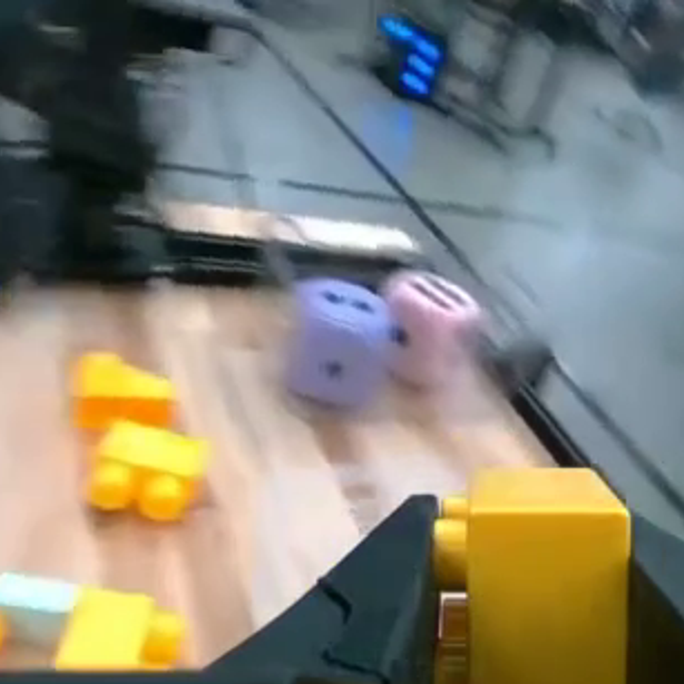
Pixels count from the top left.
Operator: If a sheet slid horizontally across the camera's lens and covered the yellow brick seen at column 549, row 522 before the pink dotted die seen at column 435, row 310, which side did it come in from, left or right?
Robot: Right
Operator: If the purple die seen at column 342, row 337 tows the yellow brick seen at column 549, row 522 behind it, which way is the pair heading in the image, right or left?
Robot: Left
